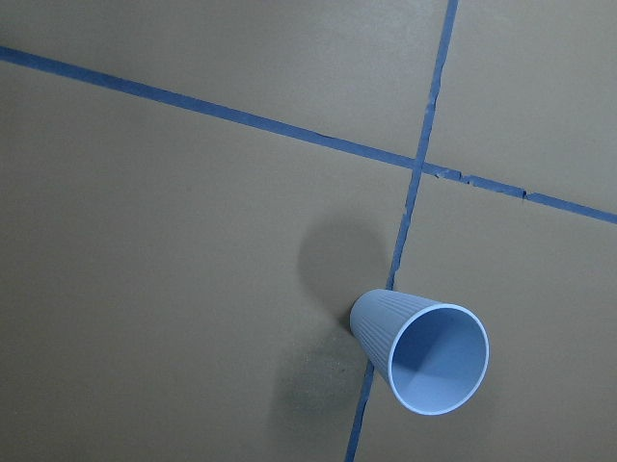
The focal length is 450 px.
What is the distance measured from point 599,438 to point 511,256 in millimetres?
269

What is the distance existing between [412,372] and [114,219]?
27.3 cm

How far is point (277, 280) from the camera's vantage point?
15.43 inches

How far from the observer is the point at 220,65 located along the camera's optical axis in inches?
14.10

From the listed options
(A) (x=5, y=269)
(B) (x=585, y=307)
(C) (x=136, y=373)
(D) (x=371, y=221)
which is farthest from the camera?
(B) (x=585, y=307)

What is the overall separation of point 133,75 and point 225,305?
0.643ft

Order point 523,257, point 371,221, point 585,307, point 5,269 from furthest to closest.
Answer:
1. point 585,307
2. point 523,257
3. point 371,221
4. point 5,269

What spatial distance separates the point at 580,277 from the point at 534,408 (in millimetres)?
154

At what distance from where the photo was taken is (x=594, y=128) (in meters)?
0.476

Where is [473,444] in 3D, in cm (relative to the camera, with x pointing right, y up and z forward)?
(17.5, -22.5, 47.6)

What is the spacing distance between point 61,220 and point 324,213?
0.686ft

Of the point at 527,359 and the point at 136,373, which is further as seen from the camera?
the point at 527,359

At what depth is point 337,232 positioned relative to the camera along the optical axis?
15.89 inches

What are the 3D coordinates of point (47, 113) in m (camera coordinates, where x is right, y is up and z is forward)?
(-0.191, 0.088, 0.326)

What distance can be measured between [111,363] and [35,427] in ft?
0.241

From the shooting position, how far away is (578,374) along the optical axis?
50.9cm

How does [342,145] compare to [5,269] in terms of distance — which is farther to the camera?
[342,145]

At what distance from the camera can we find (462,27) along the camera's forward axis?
417 mm

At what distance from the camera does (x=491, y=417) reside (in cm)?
47.9

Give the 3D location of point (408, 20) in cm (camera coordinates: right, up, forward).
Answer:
(8.9, 19.1, 40.1)

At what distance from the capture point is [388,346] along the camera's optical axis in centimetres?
31.7

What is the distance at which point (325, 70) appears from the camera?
15.11 inches
